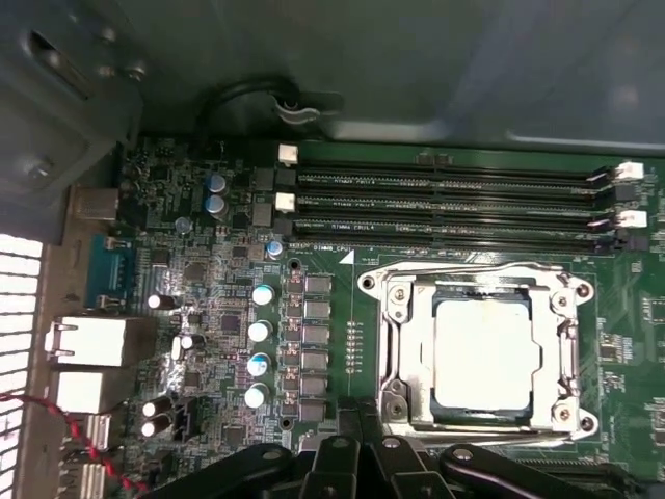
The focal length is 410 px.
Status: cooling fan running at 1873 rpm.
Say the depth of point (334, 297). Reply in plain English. The range from the camera to point (334, 297) is 177 millimeters.
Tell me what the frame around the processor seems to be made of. It seems to be made of shiny silver metal.
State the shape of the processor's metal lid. Roughly rectangular, with small notches
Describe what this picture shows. A close view from above shows a green computer motherboard inside a dark metal case, with a processor in its socket, memory slots along the top and black gripper fingers at the bottom edge.
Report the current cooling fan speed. The cooling fan is running at 1873 rpm.
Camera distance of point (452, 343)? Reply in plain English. Looking through the camera, point (452, 343) is about 167 millimeters away.
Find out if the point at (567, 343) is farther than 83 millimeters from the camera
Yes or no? Yes
